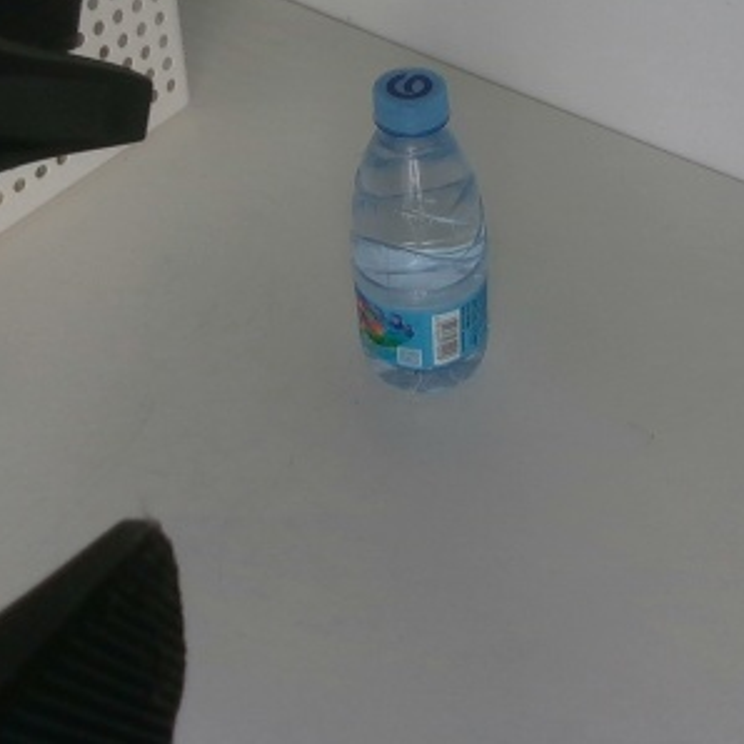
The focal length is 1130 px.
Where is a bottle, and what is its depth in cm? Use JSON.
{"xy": [425, 233], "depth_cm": 48.3}
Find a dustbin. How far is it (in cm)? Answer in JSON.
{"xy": [133, 16], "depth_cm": 67.2}
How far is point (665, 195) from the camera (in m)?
0.685
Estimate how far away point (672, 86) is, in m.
0.683
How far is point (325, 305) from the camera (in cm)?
62.0
